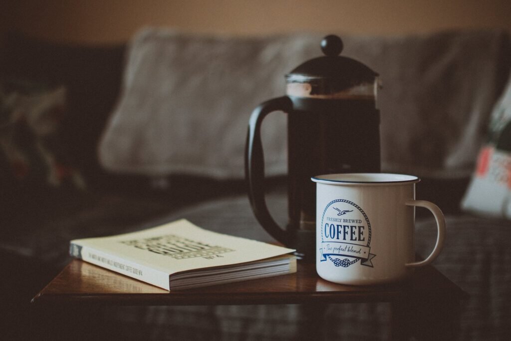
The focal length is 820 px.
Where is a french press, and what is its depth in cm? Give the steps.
Location: (317, 138)
Opposite edges: (277, 239), (341, 41)
Span in the image = √((341 - 277)² + (239 - 41)²) = 208 px
Actual span ≈ 21.0 cm
Distance from the camera = focal length · actual span / span in the image = 820 · 21.0 / 208 = 82.8 cm
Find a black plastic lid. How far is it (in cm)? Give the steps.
Location: (333, 67)
Opposite edges: (288, 73), (378, 75)
Span in the image = √((378 - 288)² + (75 - 73)²) = 90 px
Actual span ≈ 9.0 cm
Distance from the camera = focal length · actual span / span in the image = 820 · 9.0 / 90 = 82.0 cm
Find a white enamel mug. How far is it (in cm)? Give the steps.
Location: (369, 228)
Opposite edges: (316, 225), (444, 230)
Span in the image = √((444 - 316)² + (230 - 225)²) = 128 px
Actual span ≈ 11.6 cm
Distance from the camera = focal length · actual span / span in the image = 820 · 11.6 / 128 = 74.3 cm
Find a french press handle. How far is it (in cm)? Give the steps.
Location: (259, 166)
Opposite edges: (262, 103), (273, 237)
Span in the image = √((273 - 262)² + (237 - 103)²) = 134 px
Actual span ≈ 13.6 cm
Distance from the camera = focal length · actual span / span in the image = 820 · 13.6 / 134 = 83.2 cm
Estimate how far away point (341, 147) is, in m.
0.822
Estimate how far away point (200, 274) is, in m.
0.740
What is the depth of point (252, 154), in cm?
82.8
